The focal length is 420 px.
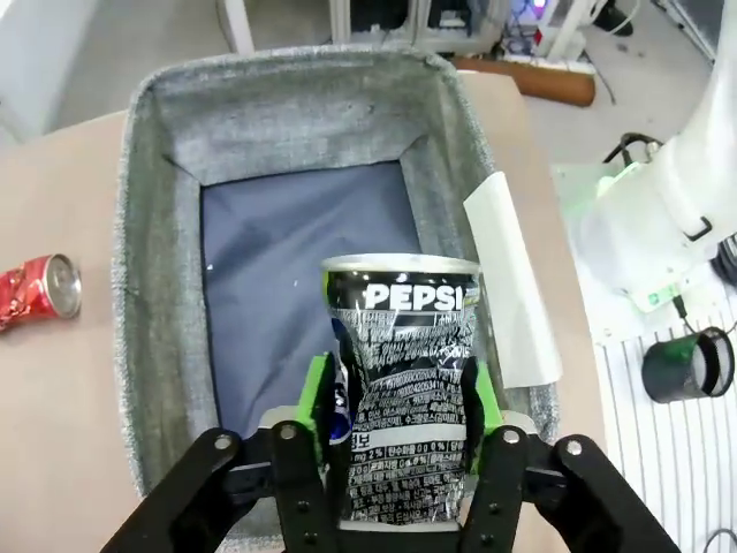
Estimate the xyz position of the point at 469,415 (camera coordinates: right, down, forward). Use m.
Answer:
(0.032, 0.042, 0.126)

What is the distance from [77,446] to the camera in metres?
0.26

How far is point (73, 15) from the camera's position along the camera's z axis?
124.1 centimetres

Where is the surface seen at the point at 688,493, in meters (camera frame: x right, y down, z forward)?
(0.429, 0.283, 0.389)

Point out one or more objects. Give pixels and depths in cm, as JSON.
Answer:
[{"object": "crushed silver-grey can", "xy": [404, 347], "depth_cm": 11.9}, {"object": "crushed red can", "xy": [40, 289], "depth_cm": 25.1}, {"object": "grey fabric basket", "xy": [275, 97], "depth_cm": 28.2}, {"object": "bench", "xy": [68, 186], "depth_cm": 32.8}]

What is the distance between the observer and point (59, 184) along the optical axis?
32.8cm

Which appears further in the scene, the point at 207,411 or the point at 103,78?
the point at 103,78

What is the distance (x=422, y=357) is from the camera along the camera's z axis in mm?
120

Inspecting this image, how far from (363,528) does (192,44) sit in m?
1.76

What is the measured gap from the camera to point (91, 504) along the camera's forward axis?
24.6 centimetres

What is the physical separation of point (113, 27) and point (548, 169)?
203.4 centimetres

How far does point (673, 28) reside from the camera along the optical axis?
160.4cm

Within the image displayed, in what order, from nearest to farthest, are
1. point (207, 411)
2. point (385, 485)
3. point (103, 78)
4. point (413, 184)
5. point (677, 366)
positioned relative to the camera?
point (385, 485) → point (207, 411) → point (413, 184) → point (677, 366) → point (103, 78)

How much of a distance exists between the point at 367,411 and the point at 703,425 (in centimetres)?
57.5

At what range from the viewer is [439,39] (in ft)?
4.29

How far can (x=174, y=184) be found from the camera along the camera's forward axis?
11.39 inches

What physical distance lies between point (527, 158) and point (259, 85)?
239mm

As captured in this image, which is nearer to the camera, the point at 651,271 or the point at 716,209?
the point at 716,209
